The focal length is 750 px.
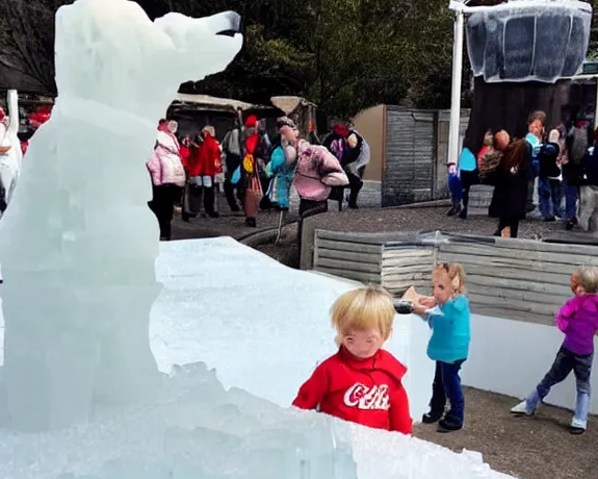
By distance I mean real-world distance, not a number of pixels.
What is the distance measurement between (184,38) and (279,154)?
7.12 metres

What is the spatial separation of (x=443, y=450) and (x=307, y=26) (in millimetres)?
15144

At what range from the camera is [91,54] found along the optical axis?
222cm

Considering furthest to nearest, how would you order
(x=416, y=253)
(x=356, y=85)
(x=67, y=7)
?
(x=356, y=85) → (x=416, y=253) → (x=67, y=7)

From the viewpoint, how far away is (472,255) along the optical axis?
6.11 meters

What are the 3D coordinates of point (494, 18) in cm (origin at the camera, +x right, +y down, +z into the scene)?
(273, -309, 1043)

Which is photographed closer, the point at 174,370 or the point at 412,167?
the point at 174,370

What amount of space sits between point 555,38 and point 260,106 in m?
5.83

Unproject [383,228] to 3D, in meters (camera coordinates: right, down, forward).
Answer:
(1.03, -0.13, 9.09)

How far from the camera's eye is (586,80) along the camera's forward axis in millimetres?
12156

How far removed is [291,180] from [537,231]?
3.12 meters

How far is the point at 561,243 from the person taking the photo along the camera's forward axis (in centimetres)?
590

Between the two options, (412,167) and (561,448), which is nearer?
(561,448)

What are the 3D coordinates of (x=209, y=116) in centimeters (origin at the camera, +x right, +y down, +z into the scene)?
(-176, -243, 1477)

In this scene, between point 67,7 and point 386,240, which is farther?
point 386,240

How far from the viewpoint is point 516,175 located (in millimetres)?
8212

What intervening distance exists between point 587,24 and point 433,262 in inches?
225

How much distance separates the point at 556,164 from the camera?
970 cm

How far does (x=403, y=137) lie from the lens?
1356 cm

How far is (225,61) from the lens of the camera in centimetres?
235

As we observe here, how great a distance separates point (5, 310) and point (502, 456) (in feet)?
10.8

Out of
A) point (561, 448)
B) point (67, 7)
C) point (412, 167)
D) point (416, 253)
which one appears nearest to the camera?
point (67, 7)

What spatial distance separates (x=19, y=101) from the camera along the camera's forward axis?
14.7 meters
